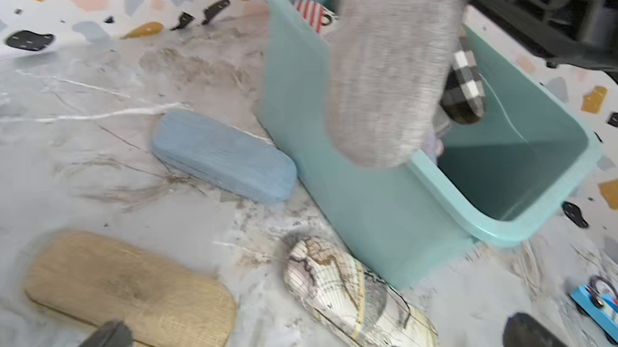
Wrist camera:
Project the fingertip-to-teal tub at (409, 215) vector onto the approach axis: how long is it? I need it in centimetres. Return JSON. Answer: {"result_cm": 18.5}
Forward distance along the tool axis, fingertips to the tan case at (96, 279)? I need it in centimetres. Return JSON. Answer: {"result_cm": 14.8}
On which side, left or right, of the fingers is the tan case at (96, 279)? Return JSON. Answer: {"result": "left"}
